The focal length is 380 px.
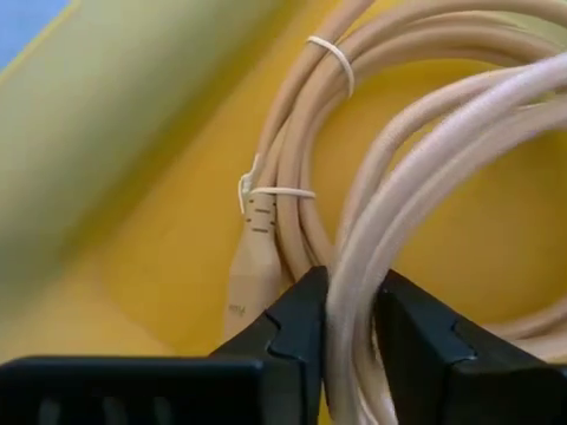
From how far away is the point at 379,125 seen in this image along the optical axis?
13.7 cm

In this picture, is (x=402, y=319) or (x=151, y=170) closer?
(x=402, y=319)

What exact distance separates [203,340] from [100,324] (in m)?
0.035

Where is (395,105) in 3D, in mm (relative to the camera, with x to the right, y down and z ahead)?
(41, -39, 137)

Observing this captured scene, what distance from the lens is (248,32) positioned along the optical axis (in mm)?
137

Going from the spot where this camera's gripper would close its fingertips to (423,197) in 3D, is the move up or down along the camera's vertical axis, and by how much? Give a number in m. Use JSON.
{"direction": "up", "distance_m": 0.024}

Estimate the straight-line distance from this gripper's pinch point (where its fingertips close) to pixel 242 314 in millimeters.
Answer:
33

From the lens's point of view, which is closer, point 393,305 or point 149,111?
point 393,305

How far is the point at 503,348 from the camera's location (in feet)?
0.194

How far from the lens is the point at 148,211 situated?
0.137m

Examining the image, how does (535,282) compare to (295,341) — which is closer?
(295,341)

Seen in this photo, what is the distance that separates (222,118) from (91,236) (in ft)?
0.200

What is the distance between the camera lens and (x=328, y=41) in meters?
0.118

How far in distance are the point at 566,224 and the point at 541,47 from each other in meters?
0.063

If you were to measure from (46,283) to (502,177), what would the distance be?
16.4cm

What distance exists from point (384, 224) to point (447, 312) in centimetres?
2.3

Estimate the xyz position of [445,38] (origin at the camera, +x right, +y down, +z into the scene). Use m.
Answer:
(0.053, -0.056, 0.120)

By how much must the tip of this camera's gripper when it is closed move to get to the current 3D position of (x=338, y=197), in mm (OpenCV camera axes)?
(1, -25, 26)

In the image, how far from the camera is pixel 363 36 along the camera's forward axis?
0.118m

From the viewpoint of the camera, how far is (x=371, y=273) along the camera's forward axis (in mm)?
86

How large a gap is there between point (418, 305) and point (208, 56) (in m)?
0.104

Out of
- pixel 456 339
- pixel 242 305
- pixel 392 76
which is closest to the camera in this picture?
pixel 456 339

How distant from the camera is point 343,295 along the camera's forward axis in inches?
3.38

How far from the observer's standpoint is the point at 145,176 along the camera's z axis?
0.449ft

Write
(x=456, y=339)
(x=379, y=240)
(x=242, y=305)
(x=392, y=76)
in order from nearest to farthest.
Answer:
(x=456, y=339)
(x=379, y=240)
(x=242, y=305)
(x=392, y=76)

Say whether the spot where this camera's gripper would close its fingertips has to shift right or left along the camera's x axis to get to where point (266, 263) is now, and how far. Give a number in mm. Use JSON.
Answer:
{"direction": "left", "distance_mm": 24}

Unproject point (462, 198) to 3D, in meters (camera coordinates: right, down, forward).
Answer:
(0.065, -0.005, 0.135)
